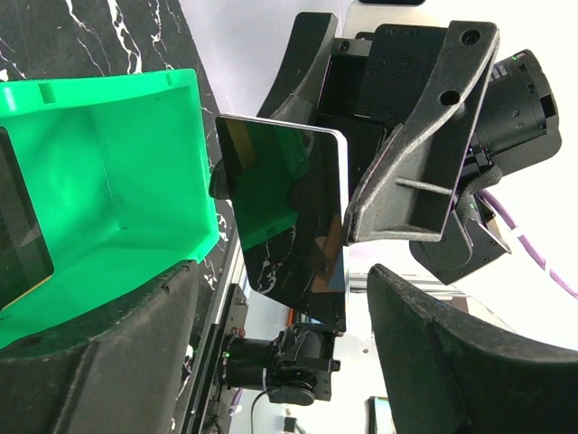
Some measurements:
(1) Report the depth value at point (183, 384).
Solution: ~40.3 cm
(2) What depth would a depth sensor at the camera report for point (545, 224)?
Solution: ~60.2 cm
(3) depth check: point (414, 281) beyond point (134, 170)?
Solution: Yes
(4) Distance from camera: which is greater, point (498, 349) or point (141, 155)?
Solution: Point (141, 155)
